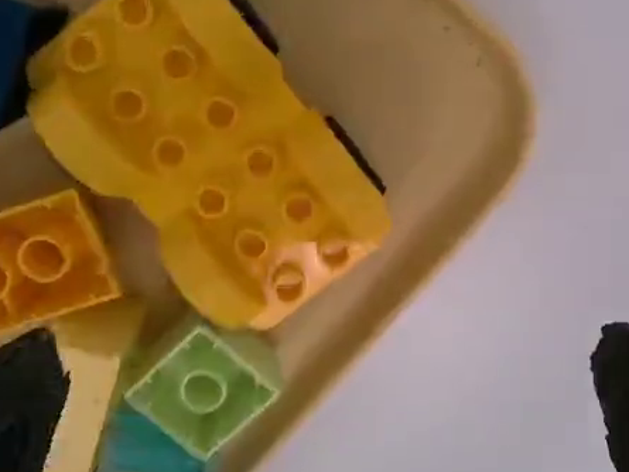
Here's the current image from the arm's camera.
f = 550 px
Q: Looking at the gripper, is the tray at <512, 88> off to its left or its right?
A: Right, I think.
Q: How far does the camera sit from the tray at <512, 88>?
A: Looks like 6.5 in.
Q: on the wrist cam picture how far up or down is the tray at <512, 88> from where the fingers aim
A: Jog 0.7 in up.
